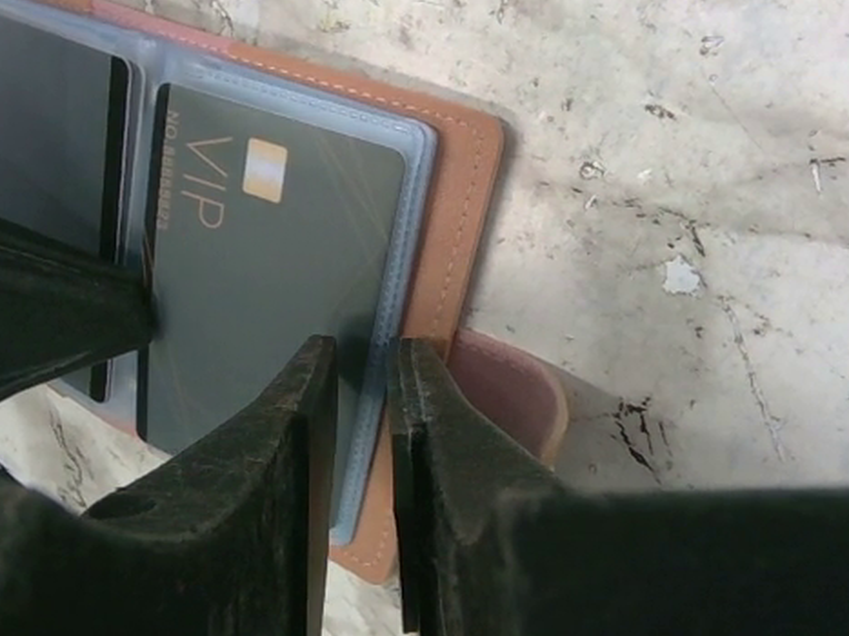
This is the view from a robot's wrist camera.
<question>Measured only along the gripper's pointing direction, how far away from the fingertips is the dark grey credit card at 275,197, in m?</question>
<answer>I'd say 0.029 m.</answer>
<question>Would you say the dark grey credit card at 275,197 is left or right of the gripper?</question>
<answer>I'd say left.</answer>
